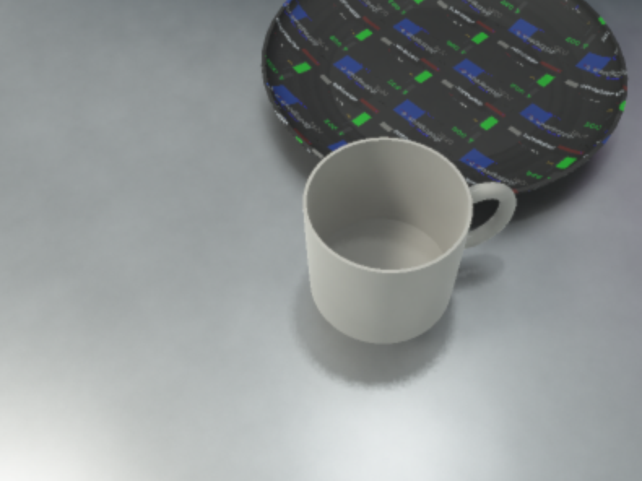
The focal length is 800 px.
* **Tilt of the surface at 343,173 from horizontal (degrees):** 89°
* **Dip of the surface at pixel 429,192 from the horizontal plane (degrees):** 89°
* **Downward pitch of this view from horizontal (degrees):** 56°
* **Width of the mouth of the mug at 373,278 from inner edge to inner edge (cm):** 9.2 cm
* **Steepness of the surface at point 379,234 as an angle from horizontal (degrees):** 0°
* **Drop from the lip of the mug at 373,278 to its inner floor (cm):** 7.8 cm
